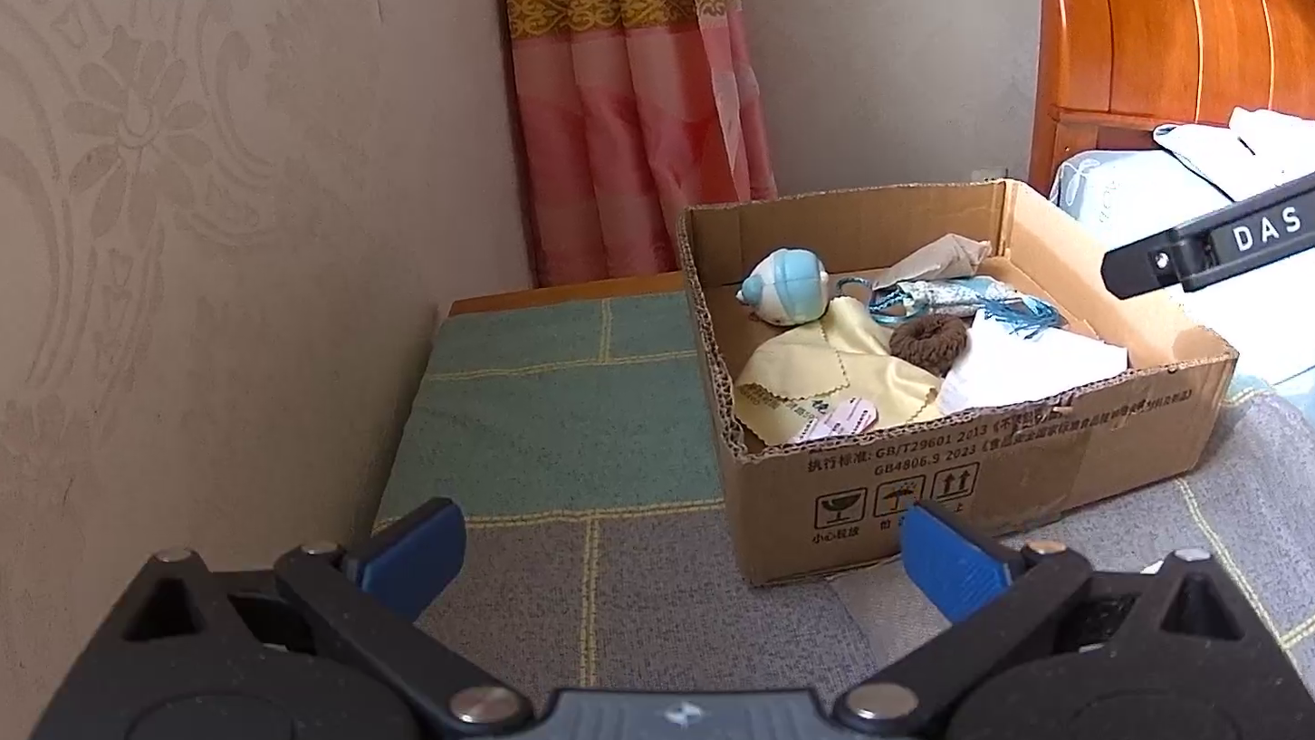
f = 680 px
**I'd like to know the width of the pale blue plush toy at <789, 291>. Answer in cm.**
4.7 cm

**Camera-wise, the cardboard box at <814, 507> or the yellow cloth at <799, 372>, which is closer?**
the cardboard box

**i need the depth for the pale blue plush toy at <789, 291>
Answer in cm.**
38.3 cm

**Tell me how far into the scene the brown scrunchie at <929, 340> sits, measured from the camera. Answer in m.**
0.341 m

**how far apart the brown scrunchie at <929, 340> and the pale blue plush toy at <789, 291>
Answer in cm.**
8.6 cm

